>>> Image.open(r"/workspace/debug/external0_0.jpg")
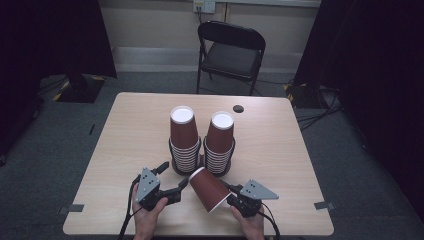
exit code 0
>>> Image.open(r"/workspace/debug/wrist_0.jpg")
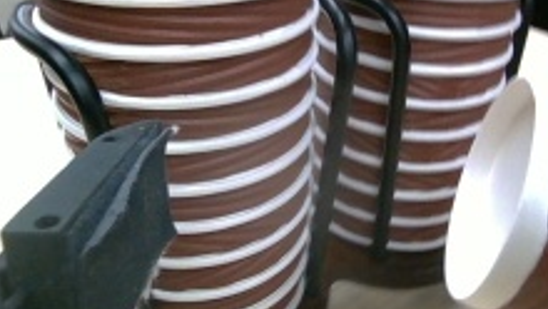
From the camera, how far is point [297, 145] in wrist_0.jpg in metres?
0.178 m or so.
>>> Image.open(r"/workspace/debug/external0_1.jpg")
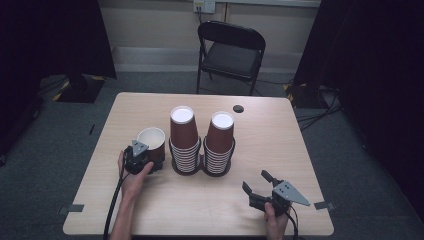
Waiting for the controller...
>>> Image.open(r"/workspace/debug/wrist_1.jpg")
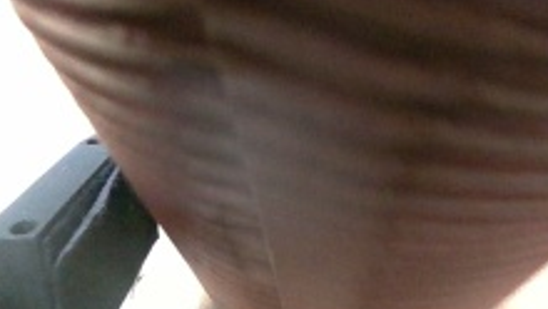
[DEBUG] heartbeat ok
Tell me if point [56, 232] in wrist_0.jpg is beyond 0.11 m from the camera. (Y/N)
N
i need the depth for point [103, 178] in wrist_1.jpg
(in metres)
Around 0.081 m.
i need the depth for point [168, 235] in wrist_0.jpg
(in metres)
Depth: 0.101 m.
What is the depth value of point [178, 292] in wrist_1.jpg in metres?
Maybe 0.106 m.
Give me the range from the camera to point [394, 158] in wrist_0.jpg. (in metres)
That's 0.214 m.
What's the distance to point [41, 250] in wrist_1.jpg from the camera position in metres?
It's 0.067 m away.
